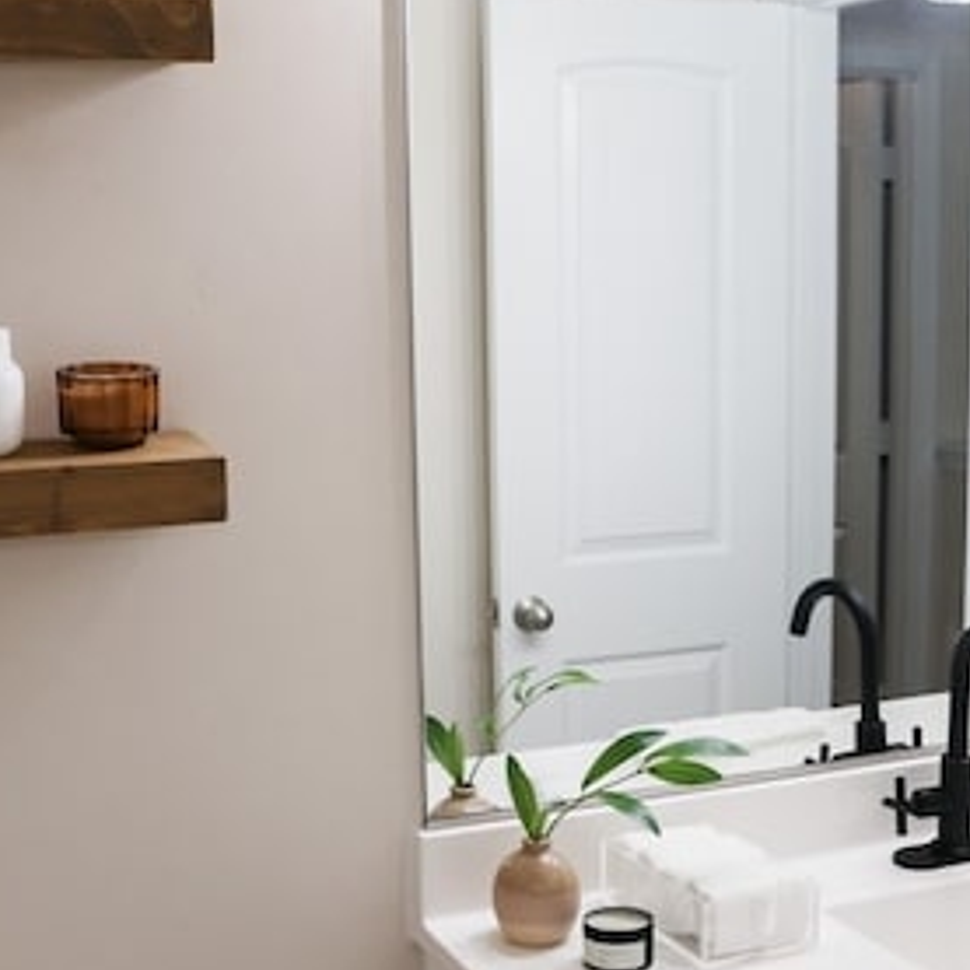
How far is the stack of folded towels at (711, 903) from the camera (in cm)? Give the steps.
Endpoints: (612, 838), (806, 947)
Real size ≈ 21.6 cm
Apparent size = √((806 - 612)² + (947 - 838)²) = 223 px
Focal length ≈ 1910 px
Distance = focal length × real size / apparent size = 1910 × 21.6 / 223 = 185.0 cm
